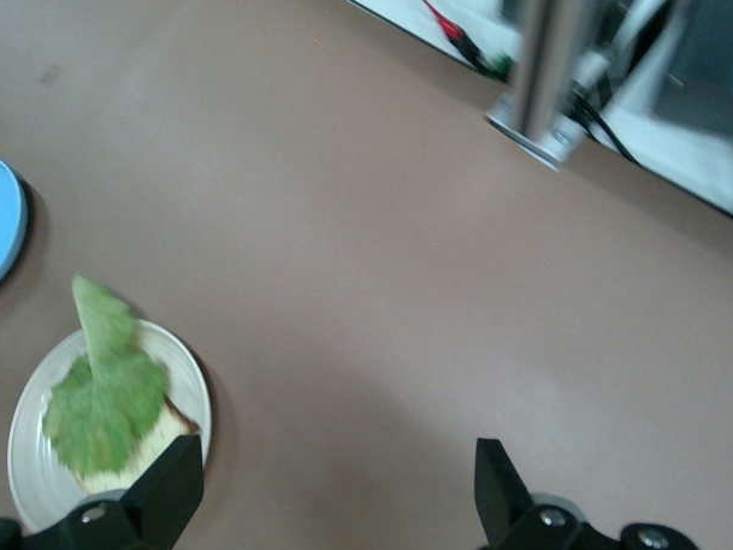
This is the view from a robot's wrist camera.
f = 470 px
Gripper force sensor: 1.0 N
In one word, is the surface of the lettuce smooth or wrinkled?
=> Wrinkled
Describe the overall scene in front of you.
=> A plate holding a slice of bread with a green lettuce leaf on top sits on a plain brownish table, with part of a round blue object nearby at the edge of the view. Across the table there is a metal post with a base plate, along with some cables. Two black gripper fingers reach into the view from the near edge.
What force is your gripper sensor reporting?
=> 1.0 N
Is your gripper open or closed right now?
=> My gripper is open.
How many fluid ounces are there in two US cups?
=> There are 16 US fluid ounces in two US cups.
Camera-to-surface at <580, 214> range? [cm]
=> 40.4 centimetres.
